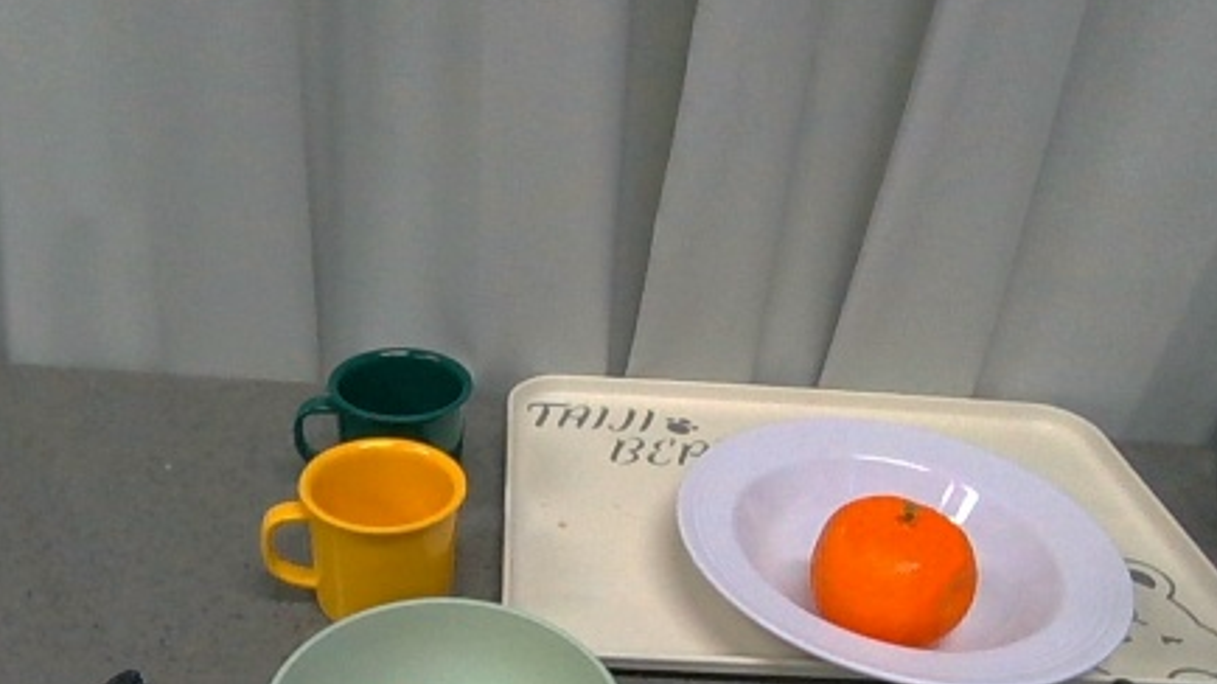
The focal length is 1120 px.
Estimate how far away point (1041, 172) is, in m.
0.645
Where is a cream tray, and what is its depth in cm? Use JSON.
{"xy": [598, 562], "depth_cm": 58.9}
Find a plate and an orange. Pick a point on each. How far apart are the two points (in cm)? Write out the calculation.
Plate: pixel (752, 505), depth ≈ 61.3 cm
Orange: pixel (895, 576), depth ≈ 50.8 cm
Gap across the image ≈ 5.3 cm
Depth gap = 61.3 − 50.8 = 10.5 cm
Distance = √(gap across the image² + depth gap²) = √(5.3² + 10.5²) = 11.8 cm
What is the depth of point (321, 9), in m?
0.619
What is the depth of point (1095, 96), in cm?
62.0
